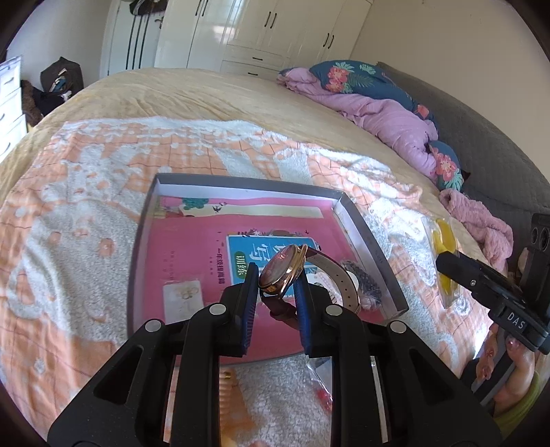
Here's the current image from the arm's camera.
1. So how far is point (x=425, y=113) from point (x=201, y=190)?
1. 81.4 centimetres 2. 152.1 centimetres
2. 152.1 centimetres
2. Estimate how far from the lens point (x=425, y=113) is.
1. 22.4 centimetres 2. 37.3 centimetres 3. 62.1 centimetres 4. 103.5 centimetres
4. 103.5 centimetres
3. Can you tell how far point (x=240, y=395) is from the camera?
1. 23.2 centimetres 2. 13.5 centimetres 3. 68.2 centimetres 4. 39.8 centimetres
2. 13.5 centimetres
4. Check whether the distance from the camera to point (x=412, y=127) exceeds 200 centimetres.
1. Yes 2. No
2. No
